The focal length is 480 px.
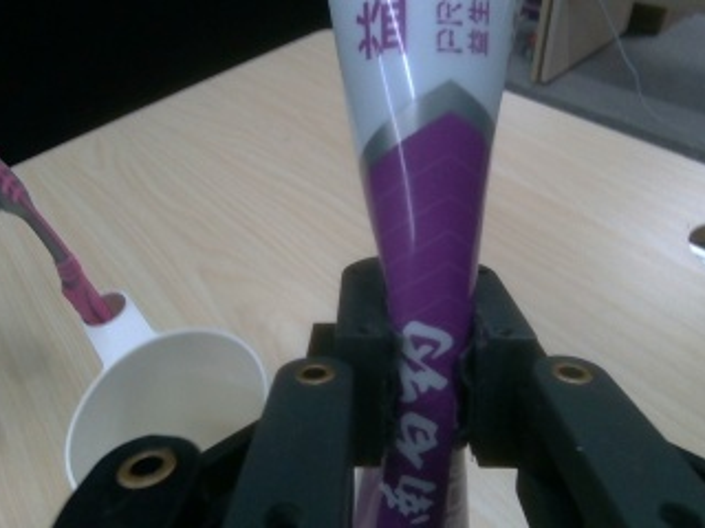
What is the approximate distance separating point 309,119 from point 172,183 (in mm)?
151

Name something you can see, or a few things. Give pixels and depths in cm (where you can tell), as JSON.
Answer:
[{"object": "cup", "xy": [172, 399], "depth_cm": 22.4}, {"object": "tube", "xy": [430, 207]}]

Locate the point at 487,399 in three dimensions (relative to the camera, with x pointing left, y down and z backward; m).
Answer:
(-0.021, 0.021, -0.074)

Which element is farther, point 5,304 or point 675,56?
point 675,56

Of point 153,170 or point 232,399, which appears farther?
point 153,170

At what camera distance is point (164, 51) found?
2.150ft

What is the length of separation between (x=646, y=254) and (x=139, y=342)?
1.068 feet

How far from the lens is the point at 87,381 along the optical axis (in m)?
0.311

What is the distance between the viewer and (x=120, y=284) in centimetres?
36.7

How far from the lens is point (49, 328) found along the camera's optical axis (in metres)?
0.345

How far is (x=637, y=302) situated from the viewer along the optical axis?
304 millimetres

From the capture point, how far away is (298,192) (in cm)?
41.8

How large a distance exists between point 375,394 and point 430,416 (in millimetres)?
11

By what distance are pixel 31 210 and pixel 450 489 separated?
0.589ft

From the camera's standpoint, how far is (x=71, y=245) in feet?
1.328

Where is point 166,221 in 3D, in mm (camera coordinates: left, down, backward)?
(158, -36, -412)

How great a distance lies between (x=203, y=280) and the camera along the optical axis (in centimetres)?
35.9
